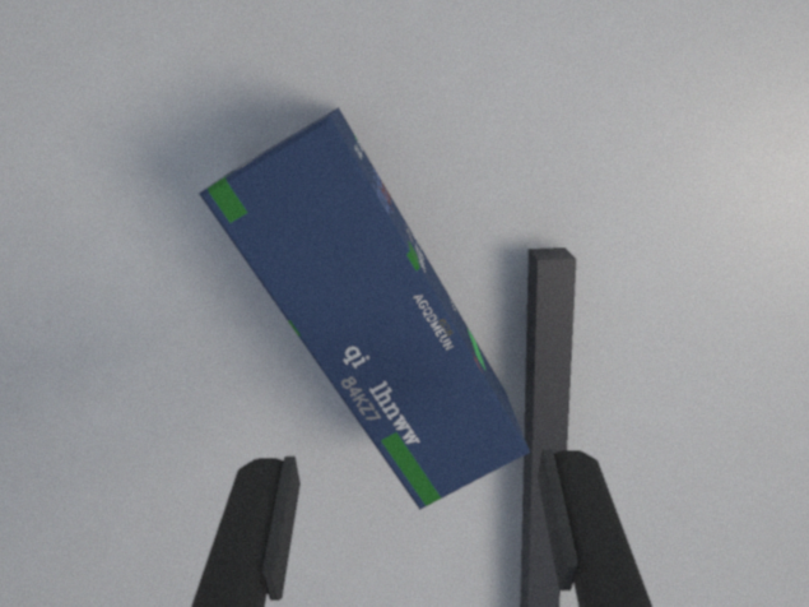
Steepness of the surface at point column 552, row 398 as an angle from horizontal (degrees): 0°
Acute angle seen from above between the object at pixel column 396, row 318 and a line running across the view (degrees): 60°
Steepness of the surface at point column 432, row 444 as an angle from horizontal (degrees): 0°
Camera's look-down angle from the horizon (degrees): 70°
